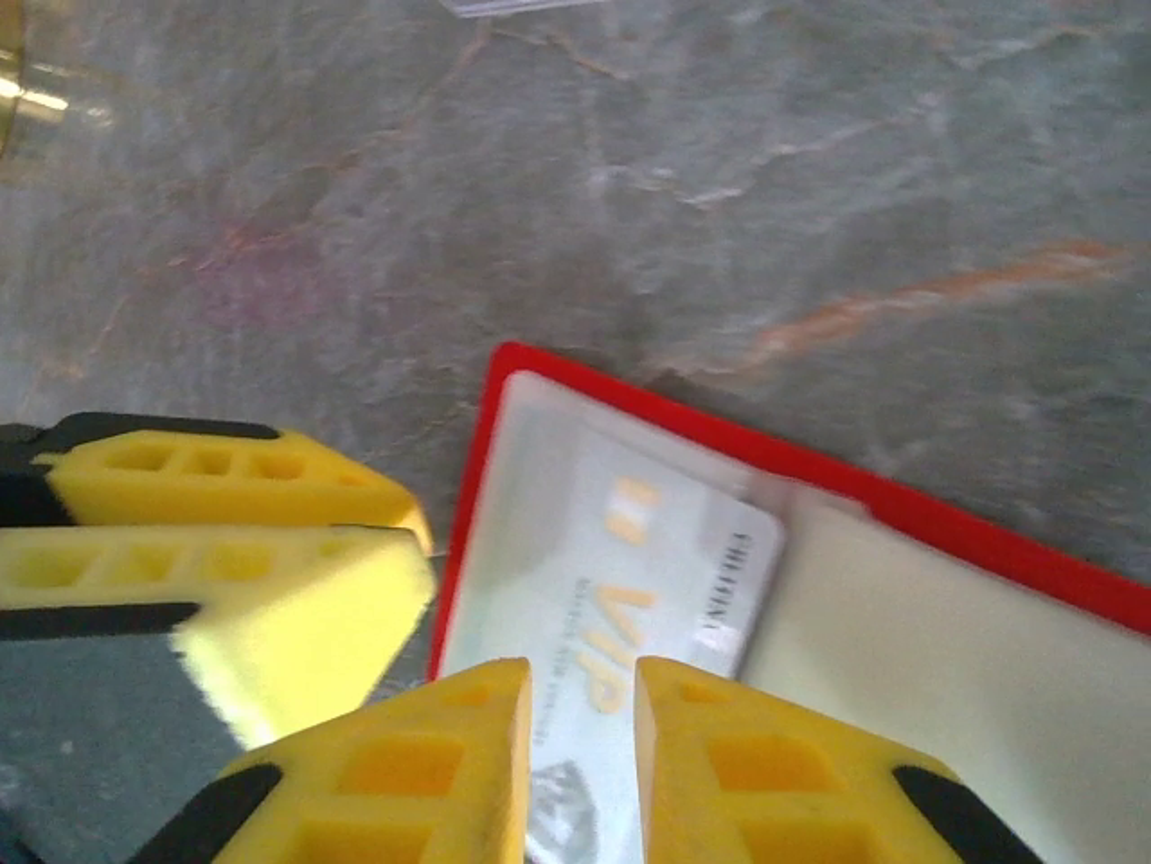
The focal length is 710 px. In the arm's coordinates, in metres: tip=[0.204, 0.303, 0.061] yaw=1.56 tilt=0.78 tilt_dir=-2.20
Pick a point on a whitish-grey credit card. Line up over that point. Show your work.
Whitish-grey credit card: at (657, 562)
Going straight down, the gripper lands at: (709, 628)
Error right in the image ≈ -0.010 m
Error up in the image ≈ 0.010 m
Image right, in the arm's axes = (cos(yaw), sin(yaw)) = (cos(1.56), sin(1.56)) = (0.011, 1.000)
Image up, in the arm's axes = (-sin(yaw), cos(yaw)) = (-1.000, 0.011)
Move = error right × image right + error up × image up = -0.010 × (0.011, 1.000) + 0.010 × (-1.000, 0.011) = (-0.010, -0.010) m
New position = tip + move = (0.204, 0.303) + (-0.010, -0.010) = (0.194, 0.293) m
Distance to move = √((-0.010)² + (-0.010)²) = 0.014 m
Lined up before the move (within 0.02 m)? 0.014 < 0.02, so yes
